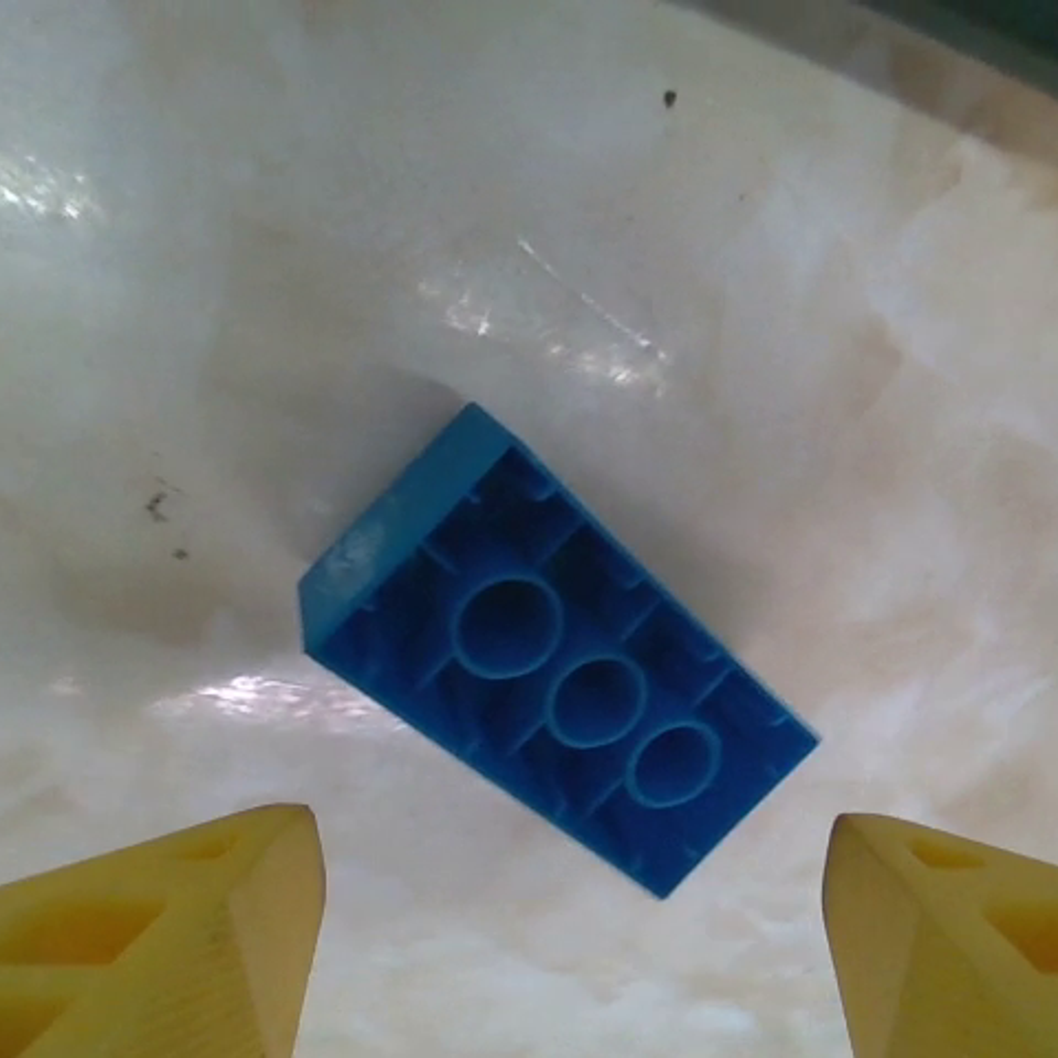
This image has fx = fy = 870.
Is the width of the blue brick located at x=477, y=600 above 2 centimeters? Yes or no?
Yes
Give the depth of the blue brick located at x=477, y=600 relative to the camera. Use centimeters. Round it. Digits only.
10
